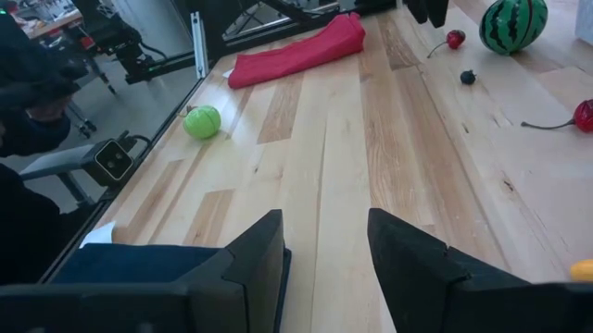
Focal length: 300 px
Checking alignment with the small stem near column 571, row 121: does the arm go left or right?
Right, judging by the image.
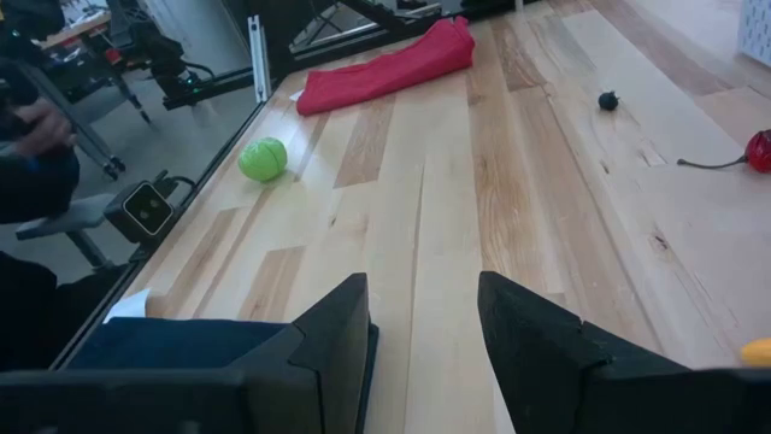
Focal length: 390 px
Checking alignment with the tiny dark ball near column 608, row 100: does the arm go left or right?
Right, judging by the image.
